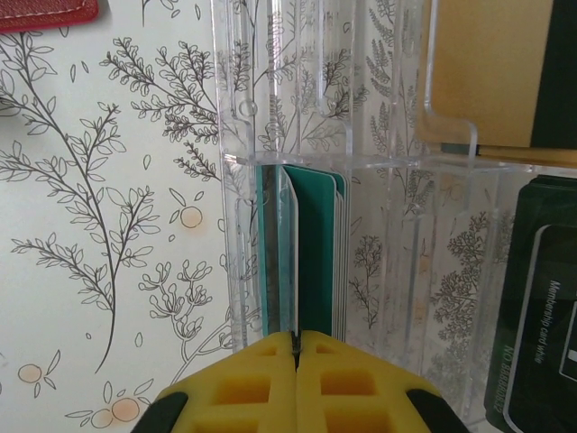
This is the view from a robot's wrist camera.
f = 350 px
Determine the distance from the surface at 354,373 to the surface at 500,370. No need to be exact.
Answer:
The distance from the surface at 354,373 to the surface at 500,370 is 8 centimetres.
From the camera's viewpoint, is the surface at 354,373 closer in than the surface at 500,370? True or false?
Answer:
true
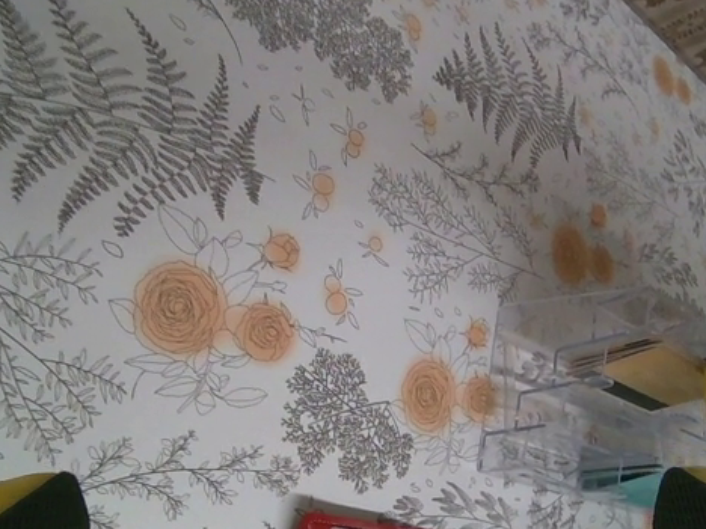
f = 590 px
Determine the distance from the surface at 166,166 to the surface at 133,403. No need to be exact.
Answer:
The distance from the surface at 166,166 to the surface at 133,403 is 10 centimetres.
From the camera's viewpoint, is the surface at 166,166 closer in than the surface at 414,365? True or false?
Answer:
true
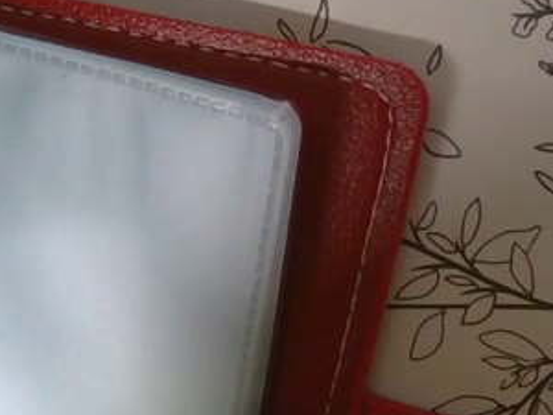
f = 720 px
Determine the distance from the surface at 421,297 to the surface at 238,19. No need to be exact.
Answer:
The distance from the surface at 421,297 to the surface at 238,19 is 4 centimetres.
